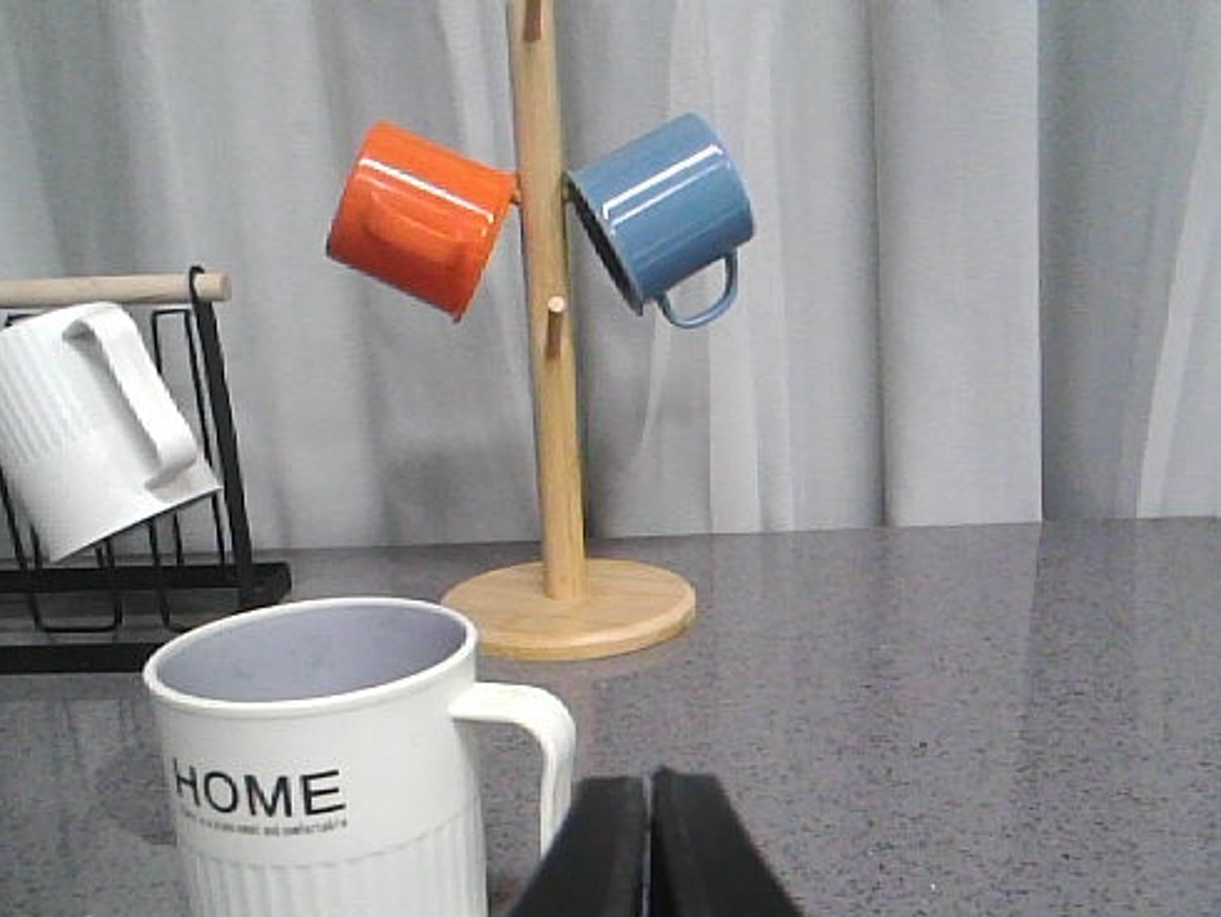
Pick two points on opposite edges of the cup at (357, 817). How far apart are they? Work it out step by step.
Physical span ~ 9.3 cm
Endpoints: (183, 852), (569, 776)
Span in pixels = sqrt((569 - 183)**2 + (852 - 776)**2) = 393 px
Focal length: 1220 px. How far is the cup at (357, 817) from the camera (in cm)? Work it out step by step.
Distance = focal length * physical span / span in pixels = 1220 * 9.3 / 393 = 28.9 cm
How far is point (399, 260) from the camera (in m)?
0.546
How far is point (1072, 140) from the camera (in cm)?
68.9
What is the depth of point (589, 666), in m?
0.560
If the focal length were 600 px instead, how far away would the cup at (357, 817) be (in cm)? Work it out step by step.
Distance = focal length * physical span / span in pixels = 600 * 9.3 / 393 = 14.2 cm
